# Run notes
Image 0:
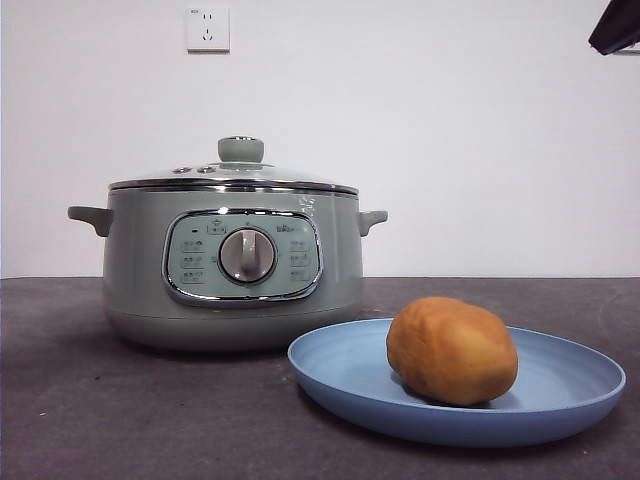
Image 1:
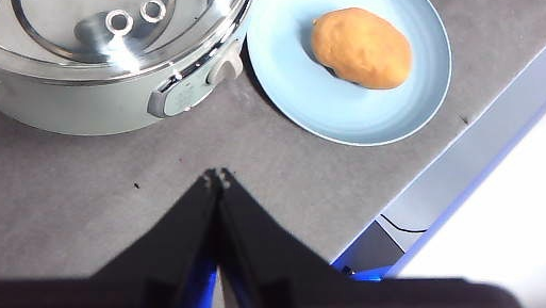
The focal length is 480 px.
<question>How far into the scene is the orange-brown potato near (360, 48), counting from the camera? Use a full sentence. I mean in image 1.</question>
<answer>The range from the camera to the orange-brown potato near (360, 48) is 16.7 inches.</answer>
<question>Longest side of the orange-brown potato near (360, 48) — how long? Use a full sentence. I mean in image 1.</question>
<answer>The length of the orange-brown potato near (360, 48) is about 3.7 inches.</answer>
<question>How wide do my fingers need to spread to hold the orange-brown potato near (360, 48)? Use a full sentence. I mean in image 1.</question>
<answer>The real-world width of the orange-brown potato near (360, 48) is close to 2.5 inches.</answer>
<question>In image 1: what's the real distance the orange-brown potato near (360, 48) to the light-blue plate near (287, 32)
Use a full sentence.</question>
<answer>The orange-brown potato near (360, 48) and the light-blue plate near (287, 32) sit about 3.0 inches from each other.</answer>
